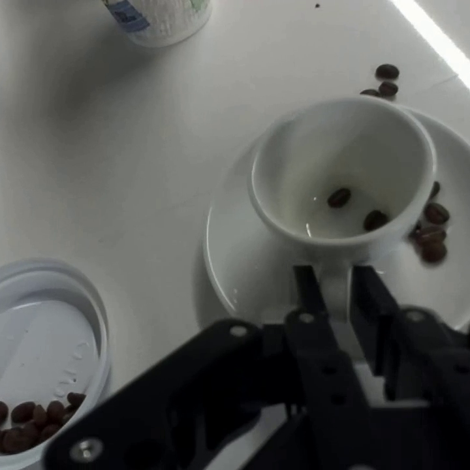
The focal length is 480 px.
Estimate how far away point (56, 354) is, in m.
0.222
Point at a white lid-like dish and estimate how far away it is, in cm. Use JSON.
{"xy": [17, 350], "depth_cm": 22.8}
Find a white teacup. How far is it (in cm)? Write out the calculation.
Position in the image: (350, 144)
Endpoints: (297, 112), (396, 246)
Apparent span = sqrt((396 - 297)**2 + (246 - 112)**2) = 167 px
Actual span ~ 6.0 cm
Depth = focal length * actual span / apparent span = 480 * 6.0 / 167 = 17.2 cm
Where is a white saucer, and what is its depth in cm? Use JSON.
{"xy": [249, 262], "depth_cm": 20.8}
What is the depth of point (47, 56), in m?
0.328
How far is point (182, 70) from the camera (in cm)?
28.8
